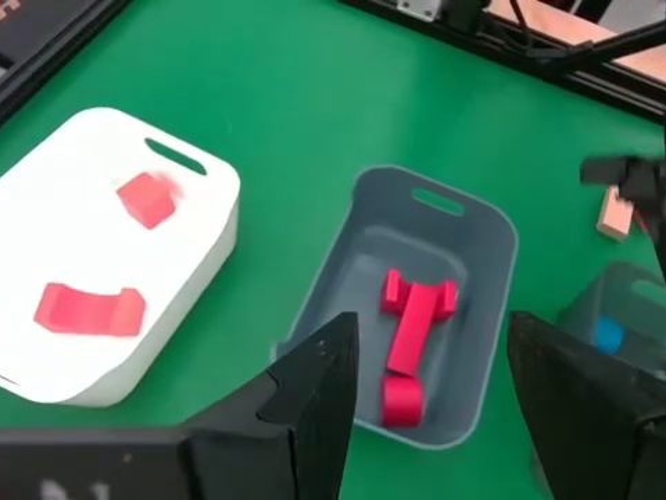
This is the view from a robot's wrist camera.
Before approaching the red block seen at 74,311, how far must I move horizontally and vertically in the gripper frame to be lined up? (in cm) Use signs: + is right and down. [-24.0, 9.4]
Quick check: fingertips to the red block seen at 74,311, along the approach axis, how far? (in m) 0.191
